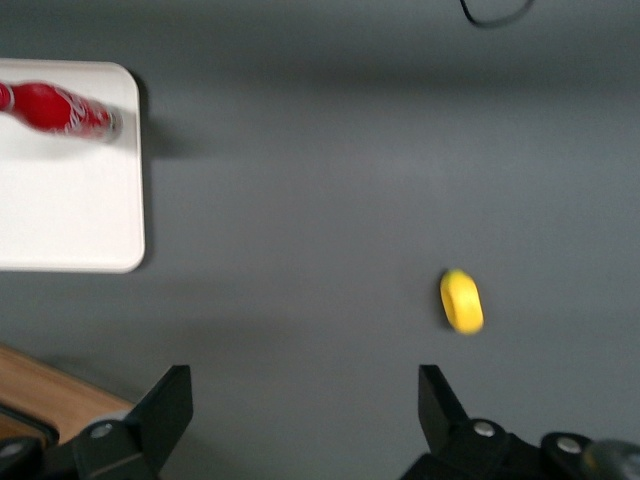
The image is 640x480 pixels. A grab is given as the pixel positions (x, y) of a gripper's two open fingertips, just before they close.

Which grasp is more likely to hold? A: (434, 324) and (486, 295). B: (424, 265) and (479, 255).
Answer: A

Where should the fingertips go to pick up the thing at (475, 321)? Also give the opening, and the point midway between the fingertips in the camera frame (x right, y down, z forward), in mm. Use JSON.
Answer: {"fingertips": [[429, 307], [486, 294]], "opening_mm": 82, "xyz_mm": [184, 84, 532]}

